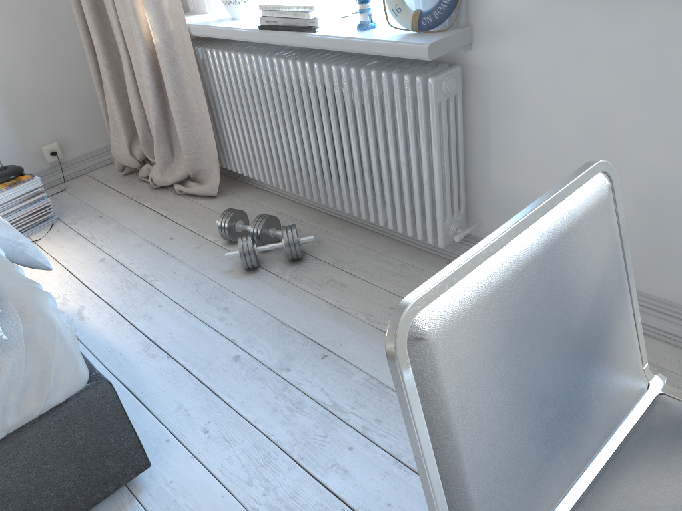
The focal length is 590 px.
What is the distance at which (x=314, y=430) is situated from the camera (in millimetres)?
1466

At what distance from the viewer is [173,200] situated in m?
2.75

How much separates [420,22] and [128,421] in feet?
4.08

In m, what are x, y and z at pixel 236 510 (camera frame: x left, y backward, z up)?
(0.23, -1.31, -0.54)

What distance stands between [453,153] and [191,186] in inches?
56.4

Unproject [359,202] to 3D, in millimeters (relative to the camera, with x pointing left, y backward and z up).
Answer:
(-67, -2083, 225)

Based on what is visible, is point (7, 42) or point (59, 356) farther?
point (7, 42)

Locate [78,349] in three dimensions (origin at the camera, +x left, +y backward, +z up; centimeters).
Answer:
(56, -126, -18)

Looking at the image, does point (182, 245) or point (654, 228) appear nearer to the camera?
point (654, 228)

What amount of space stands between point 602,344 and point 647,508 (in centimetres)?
20

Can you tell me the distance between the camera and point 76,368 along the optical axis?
121cm

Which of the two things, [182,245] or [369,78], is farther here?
[182,245]

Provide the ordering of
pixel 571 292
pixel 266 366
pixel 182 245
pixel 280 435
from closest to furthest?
pixel 571 292
pixel 280 435
pixel 266 366
pixel 182 245

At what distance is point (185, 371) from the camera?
5.66 feet

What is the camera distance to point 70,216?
109 inches

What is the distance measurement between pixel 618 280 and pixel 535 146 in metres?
0.94

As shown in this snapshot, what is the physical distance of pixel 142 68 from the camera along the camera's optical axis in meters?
2.44

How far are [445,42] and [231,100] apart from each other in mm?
1113

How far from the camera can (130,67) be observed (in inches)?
102

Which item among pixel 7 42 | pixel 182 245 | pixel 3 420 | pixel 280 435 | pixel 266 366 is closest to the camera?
pixel 3 420

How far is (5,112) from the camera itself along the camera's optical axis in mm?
2902

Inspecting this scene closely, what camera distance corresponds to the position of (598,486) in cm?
75

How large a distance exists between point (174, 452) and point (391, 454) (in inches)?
21.4
